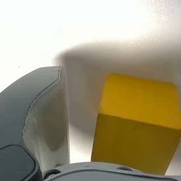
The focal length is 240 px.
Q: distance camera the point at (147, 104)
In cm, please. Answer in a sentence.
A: The depth of the point at (147, 104) is 12.6 cm.
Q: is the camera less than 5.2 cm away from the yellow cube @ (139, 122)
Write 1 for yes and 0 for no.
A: 0
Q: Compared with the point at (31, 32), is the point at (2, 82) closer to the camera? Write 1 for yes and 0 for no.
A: 0
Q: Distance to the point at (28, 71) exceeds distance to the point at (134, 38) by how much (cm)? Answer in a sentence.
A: Measured from the camera, the point at (28, 71) sits behind the point at (134, 38) by 2.5 cm.
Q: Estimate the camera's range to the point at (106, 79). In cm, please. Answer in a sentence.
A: In this image, the depth of the point at (106, 79) is roughly 14.4 cm.
